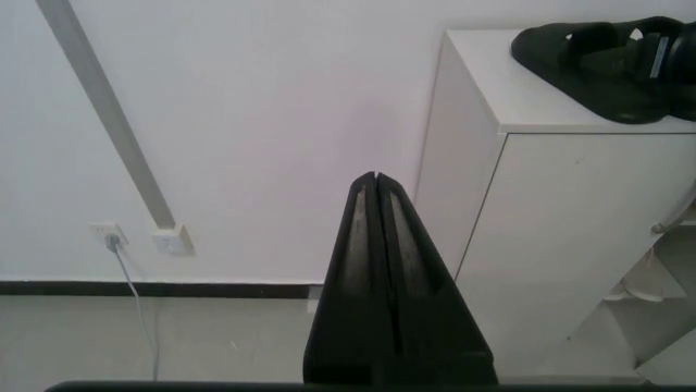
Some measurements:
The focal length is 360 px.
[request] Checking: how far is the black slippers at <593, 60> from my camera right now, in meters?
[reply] 0.367 m
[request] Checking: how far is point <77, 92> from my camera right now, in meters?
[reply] 0.564 m
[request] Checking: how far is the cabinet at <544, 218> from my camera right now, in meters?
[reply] 0.399 m
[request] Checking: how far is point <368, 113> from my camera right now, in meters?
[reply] 0.603 m
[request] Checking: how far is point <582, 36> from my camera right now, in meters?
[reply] 0.360 m
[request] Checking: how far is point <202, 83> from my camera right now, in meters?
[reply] 0.561 m
